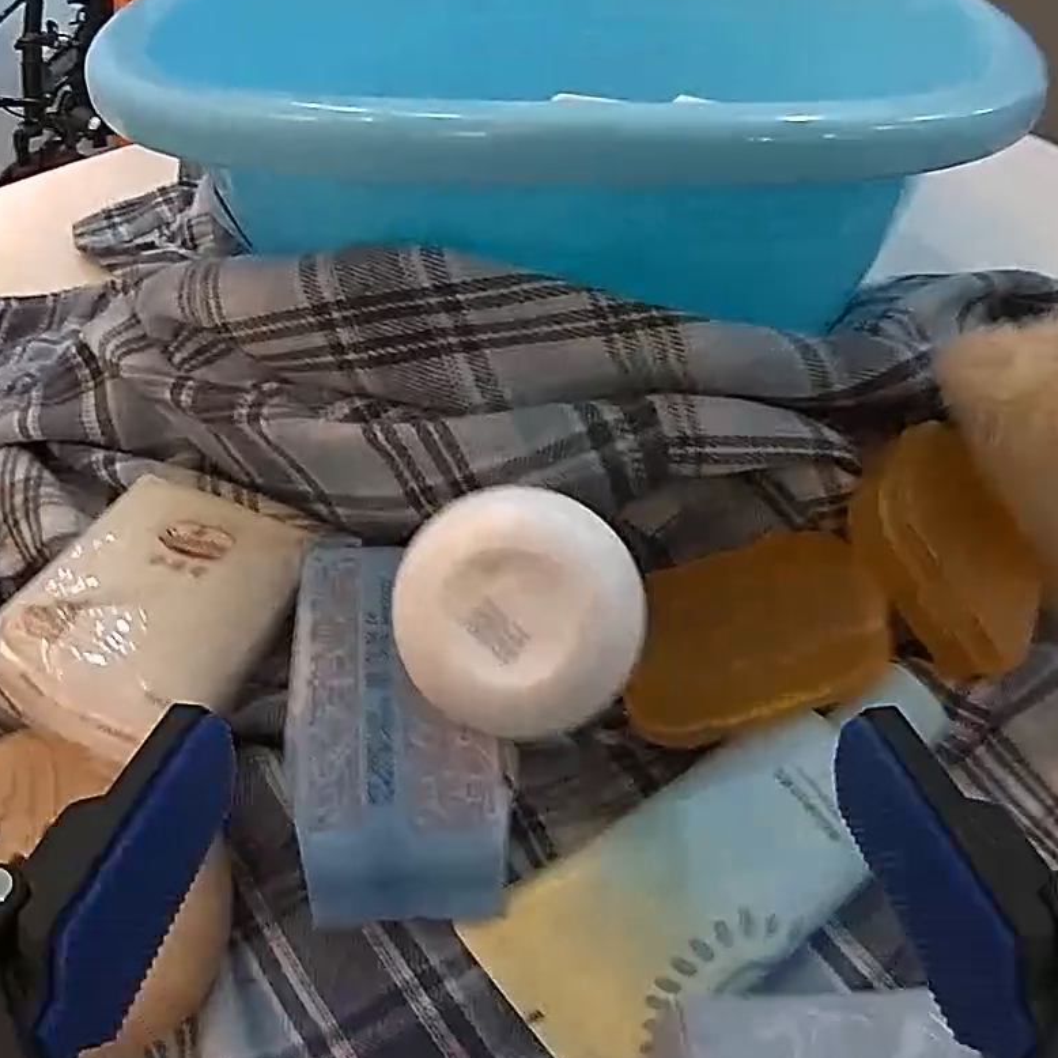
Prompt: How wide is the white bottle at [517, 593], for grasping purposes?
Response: 3.8 cm

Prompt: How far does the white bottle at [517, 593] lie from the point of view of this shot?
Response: 12.2 cm

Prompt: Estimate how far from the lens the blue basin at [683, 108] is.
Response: 13.6 cm

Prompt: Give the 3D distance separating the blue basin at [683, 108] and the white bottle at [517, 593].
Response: 8.8 cm

